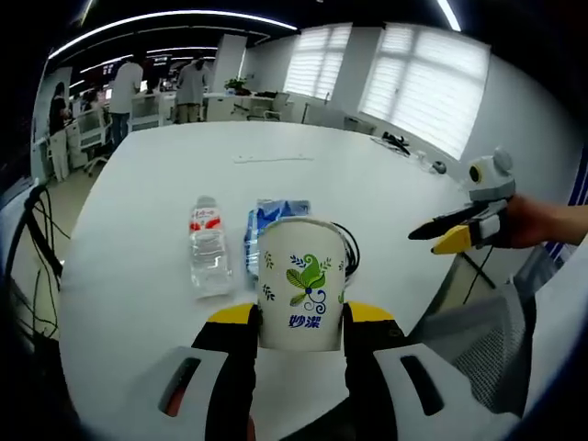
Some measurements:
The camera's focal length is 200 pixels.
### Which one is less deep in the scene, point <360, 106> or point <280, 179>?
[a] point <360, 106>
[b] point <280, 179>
b

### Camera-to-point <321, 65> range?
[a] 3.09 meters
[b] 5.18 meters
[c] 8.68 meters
a

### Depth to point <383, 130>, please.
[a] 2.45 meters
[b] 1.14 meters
a

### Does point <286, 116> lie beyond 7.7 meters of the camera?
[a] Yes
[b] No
b

